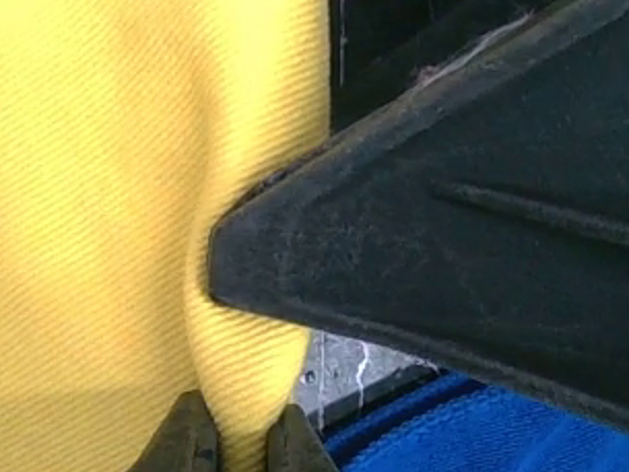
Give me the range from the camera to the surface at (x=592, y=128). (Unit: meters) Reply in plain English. Looking through the camera, the surface at (x=592, y=128) is about 0.112 m away.
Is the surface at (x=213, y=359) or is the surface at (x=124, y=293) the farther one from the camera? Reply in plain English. Of the surface at (x=213, y=359) and the surface at (x=124, y=293), the more distant from the viewpoint is the surface at (x=124, y=293).
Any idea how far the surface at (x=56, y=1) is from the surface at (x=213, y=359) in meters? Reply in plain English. A string stretched from the surface at (x=56, y=1) to the surface at (x=213, y=359) would measure 0.070 m.
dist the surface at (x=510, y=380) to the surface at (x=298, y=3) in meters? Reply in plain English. The segment joining the surface at (x=510, y=380) and the surface at (x=298, y=3) has a length of 0.063 m.
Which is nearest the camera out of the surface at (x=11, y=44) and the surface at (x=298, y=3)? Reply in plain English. Measured from the camera, the closer of the surface at (x=11, y=44) and the surface at (x=298, y=3) is the surface at (x=298, y=3).
